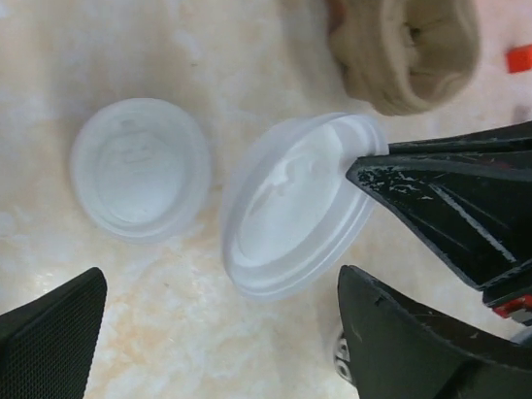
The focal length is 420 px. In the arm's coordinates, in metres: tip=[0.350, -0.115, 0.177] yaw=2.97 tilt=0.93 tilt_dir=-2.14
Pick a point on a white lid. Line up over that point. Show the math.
White lid: pixel (141, 158)
Where the gripper would land: (113, 242)
Gap right in the image ~ 0.018 m
Gap up in the image ~ 0.059 m
Image right, in the arm's axes = (cos(yaw), sin(yaw)) = (cos(2.97), sin(2.97)) = (-0.985, 0.171)
Image up, in the arm's axes = (-sin(yaw), cos(yaw)) = (-0.171, -0.985)
Move = gap right * image right + gap up * image up = 0.018 * (-0.985, 0.171) + 0.059 * (-0.171, -0.985) = (-0.028, -0.055) m
Goal = tip + move = (0.350, -0.115) + (-0.028, -0.055) = (0.322, -0.170) m
Length of the move = sqrt((-0.028)**2 + (-0.055)**2) = 0.062 m
Lined up already (within 0.02 m)? 0.062 >= 0.02, so no
